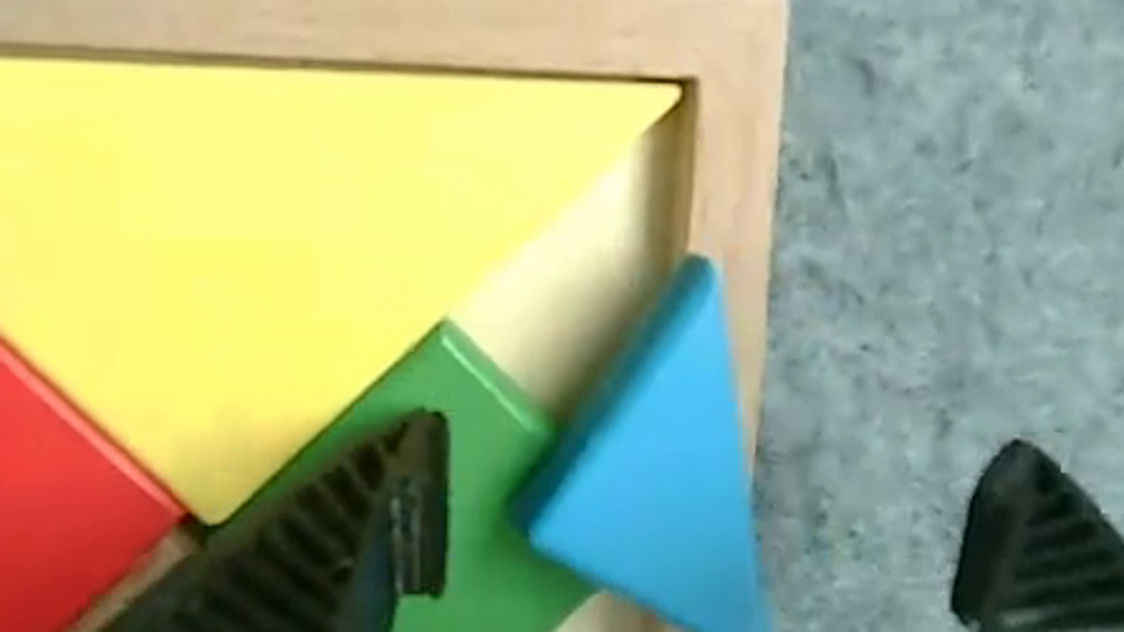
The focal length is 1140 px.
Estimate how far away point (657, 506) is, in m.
0.119
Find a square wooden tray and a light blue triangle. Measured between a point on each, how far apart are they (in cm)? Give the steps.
Square wooden tray: at (736, 130), depth ~ 12.3 cm
Light blue triangle: at (660, 471), depth ~ 11.8 cm
Gap across the image ~ 3.7 cm
Depth gap = 12.3 - 11.8 = 0.5 cm
Total distance = sqrt(gap across the image**2 + depth gap**2) = sqrt(3.7**2 + 0.5**2) = 3.7 cm
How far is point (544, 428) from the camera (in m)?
0.125
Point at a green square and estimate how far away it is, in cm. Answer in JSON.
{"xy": [458, 537], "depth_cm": 12.5}
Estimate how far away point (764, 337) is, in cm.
12.8
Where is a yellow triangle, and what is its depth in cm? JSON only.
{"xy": [195, 233], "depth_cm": 11.6}
